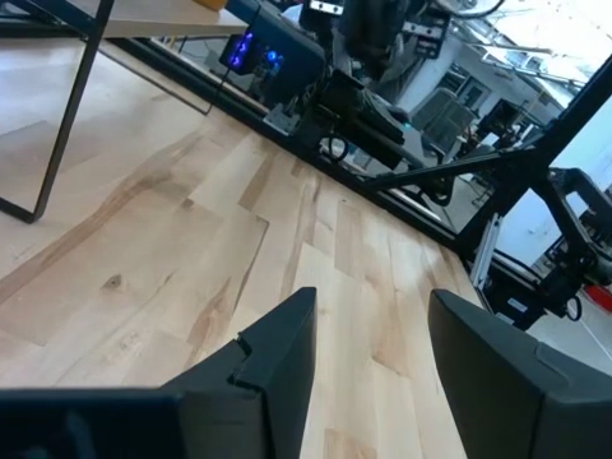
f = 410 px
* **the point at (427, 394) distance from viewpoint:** 37.1 centimetres
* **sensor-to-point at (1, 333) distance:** 23.1 centimetres
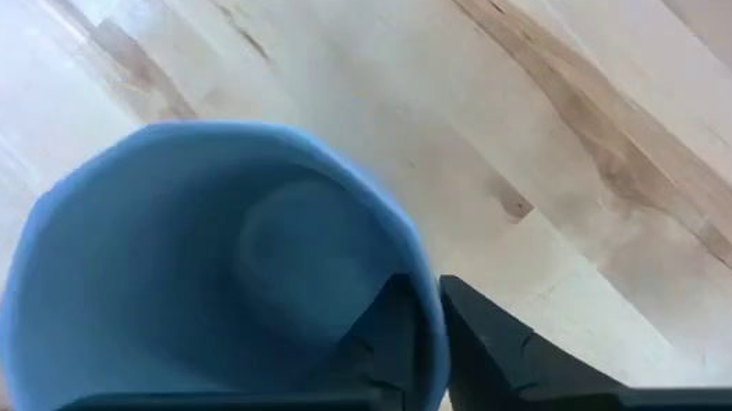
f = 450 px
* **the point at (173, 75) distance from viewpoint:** 18.9 centimetres
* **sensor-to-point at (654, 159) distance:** 17.1 centimetres
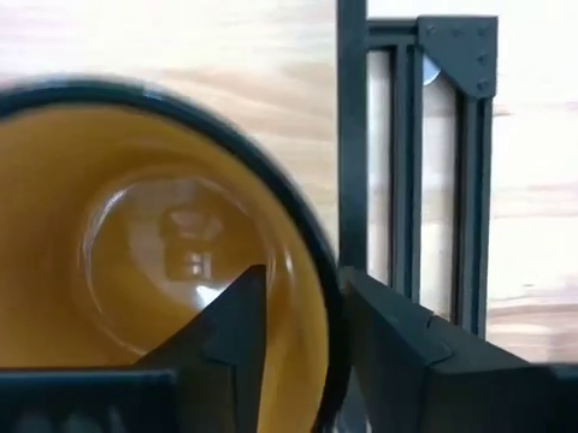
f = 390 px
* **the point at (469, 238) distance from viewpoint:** 32.9 centimetres
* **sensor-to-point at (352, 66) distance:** 17.5 centimetres
